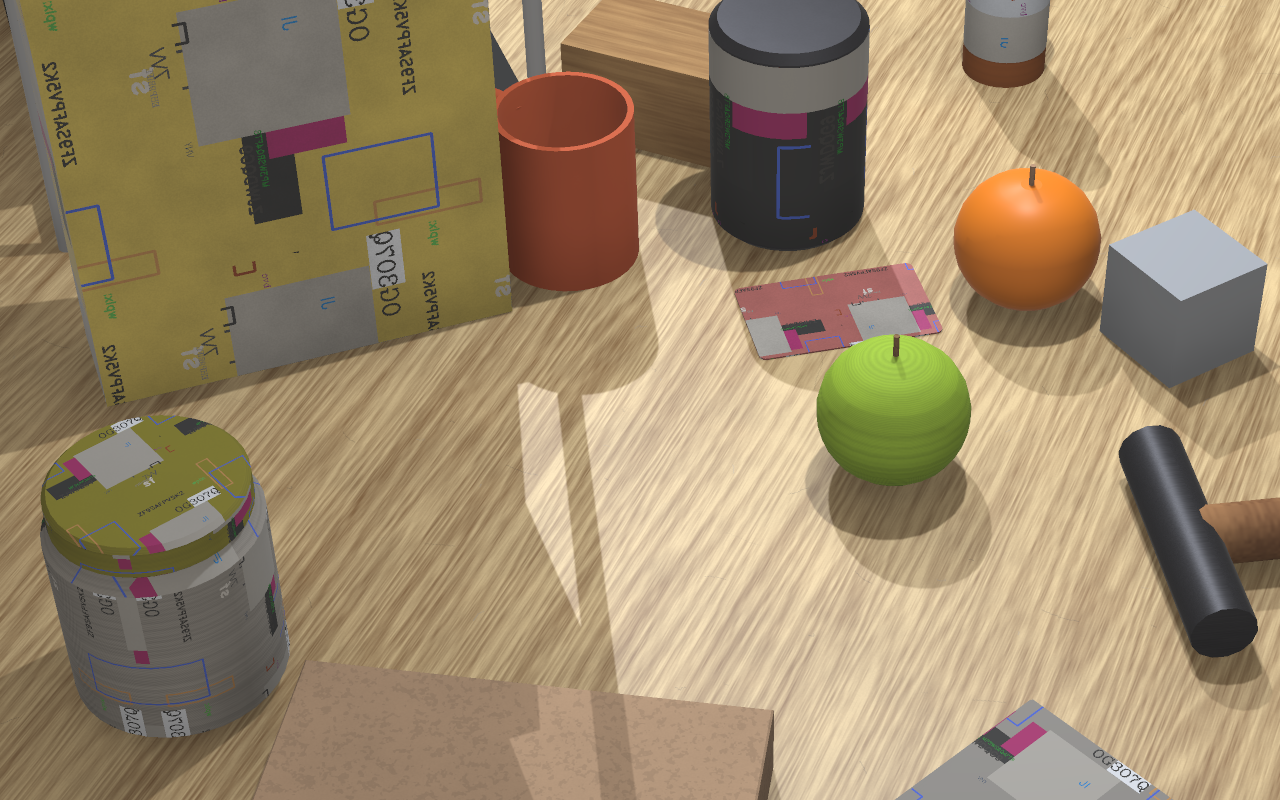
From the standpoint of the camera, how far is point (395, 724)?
0.939 meters

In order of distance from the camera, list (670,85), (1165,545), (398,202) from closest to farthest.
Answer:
1. (1165,545)
2. (398,202)
3. (670,85)

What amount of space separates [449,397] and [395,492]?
0.066 meters

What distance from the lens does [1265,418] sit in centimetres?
110.6

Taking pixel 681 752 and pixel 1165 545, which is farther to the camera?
pixel 1165 545

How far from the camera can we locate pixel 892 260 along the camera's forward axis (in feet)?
3.944

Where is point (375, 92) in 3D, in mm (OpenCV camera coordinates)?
(-113, -131, 1082)

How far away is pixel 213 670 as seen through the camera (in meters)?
0.958

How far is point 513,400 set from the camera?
1.131 meters

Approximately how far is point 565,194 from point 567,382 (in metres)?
0.087

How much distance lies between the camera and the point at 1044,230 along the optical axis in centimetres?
112.8

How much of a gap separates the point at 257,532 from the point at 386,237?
0.721 ft

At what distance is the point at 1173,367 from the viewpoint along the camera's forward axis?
111.7cm

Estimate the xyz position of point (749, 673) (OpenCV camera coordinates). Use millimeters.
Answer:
(43, 107, 998)

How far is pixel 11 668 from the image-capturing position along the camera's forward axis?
1013mm

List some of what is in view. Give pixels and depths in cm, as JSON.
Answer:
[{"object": "block", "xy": [1182, 297], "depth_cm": 109.5}, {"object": "jar", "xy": [164, 576], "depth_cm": 92.7}]

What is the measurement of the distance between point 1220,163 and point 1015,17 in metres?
0.127

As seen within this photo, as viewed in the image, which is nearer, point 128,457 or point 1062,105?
point 128,457
